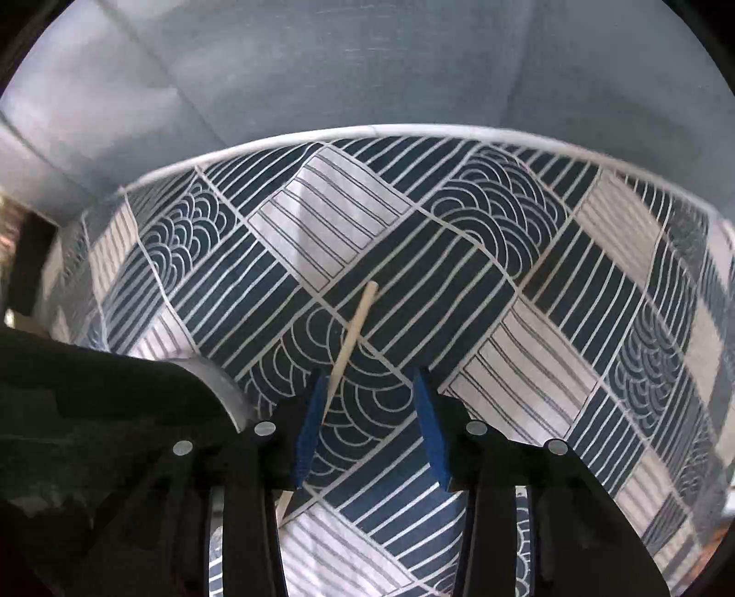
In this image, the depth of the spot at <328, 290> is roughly 0.144 m.
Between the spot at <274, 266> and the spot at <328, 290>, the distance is 0.036 m.
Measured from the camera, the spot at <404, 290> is 0.140 m away.
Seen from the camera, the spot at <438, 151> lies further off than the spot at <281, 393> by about 0.023 m.
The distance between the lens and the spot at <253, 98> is 0.130 m.
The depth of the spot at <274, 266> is 0.151 m.
